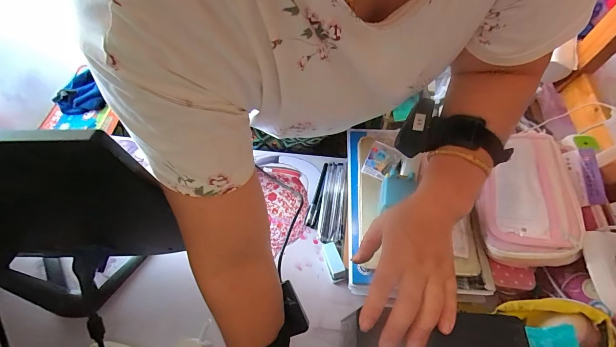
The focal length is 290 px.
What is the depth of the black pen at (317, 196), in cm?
57.8
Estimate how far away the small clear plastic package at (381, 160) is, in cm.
47.6
